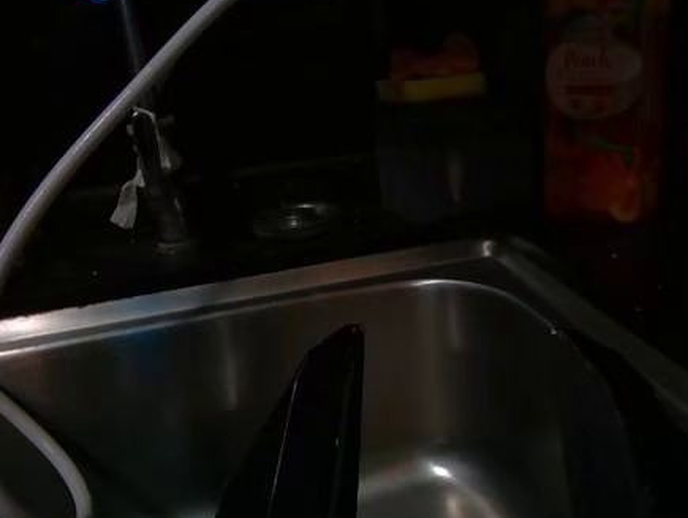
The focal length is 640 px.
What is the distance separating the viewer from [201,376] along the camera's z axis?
47.5 cm

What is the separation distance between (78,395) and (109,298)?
7.1 centimetres

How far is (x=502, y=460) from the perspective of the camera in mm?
462

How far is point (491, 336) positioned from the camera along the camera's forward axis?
460 millimetres

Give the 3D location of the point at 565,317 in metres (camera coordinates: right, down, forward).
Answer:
(0.143, 0.038, 0.397)

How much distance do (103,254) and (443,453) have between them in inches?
12.61

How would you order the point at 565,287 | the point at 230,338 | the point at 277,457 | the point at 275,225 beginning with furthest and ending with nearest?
the point at 275,225, the point at 230,338, the point at 565,287, the point at 277,457

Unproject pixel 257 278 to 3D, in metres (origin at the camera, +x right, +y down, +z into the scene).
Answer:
(-0.065, 0.014, 0.491)

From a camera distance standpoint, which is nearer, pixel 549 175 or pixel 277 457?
pixel 277 457

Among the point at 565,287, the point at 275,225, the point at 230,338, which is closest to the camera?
the point at 565,287

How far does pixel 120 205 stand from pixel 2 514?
9.04 inches

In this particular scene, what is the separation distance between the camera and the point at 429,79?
491 millimetres

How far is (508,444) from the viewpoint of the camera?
1.492ft

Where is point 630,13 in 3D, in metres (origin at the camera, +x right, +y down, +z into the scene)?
(0.196, -0.168, 0.410)

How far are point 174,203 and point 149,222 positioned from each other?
4.7 cm

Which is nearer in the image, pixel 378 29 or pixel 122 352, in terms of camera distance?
pixel 122 352

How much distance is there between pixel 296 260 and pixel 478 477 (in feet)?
0.72

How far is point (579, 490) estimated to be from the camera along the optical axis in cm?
8.9

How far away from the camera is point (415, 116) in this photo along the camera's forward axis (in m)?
0.49

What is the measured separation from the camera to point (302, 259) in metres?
0.50

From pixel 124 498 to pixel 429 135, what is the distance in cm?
35.7

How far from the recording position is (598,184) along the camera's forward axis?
45.9cm
